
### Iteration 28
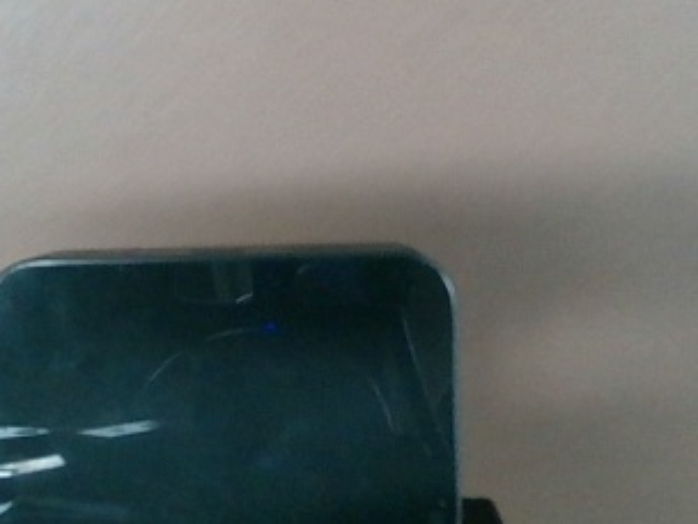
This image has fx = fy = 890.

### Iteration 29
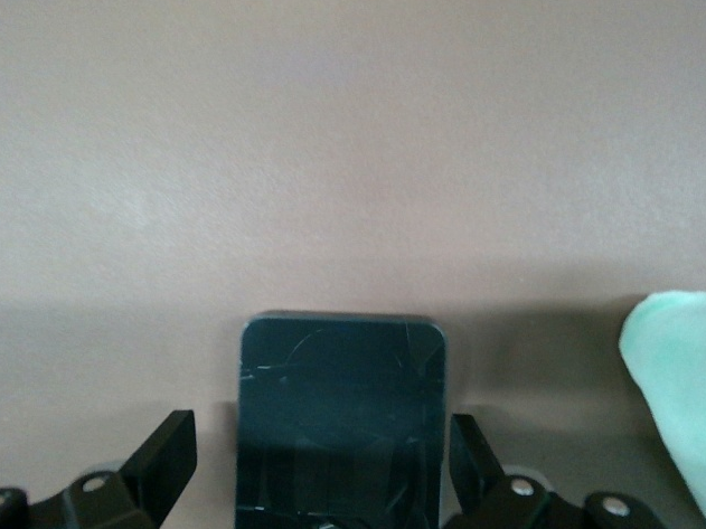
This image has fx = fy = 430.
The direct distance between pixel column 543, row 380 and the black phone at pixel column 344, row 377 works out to 3 inches.
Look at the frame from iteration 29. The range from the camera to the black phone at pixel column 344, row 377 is 6 inches.
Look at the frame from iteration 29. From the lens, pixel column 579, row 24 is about 6 inches away.
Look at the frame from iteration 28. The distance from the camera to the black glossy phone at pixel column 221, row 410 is 5 inches.
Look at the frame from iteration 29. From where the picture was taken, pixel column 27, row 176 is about 7 inches away.
